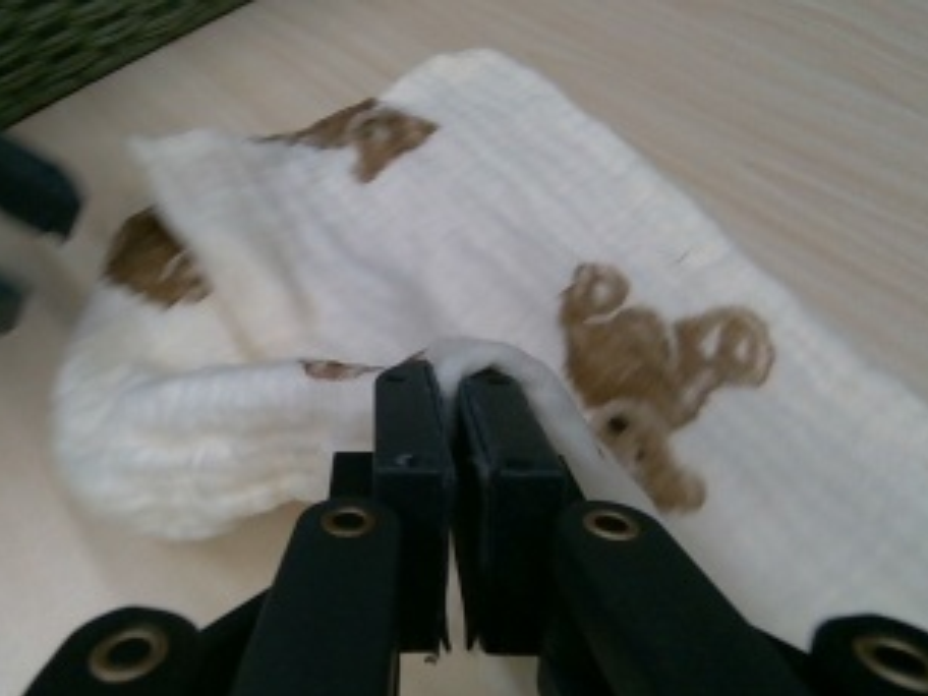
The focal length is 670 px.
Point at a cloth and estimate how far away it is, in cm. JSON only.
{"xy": [453, 215], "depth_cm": 23.2}
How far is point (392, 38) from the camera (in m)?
0.291
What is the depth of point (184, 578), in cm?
17.7
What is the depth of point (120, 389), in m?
0.187
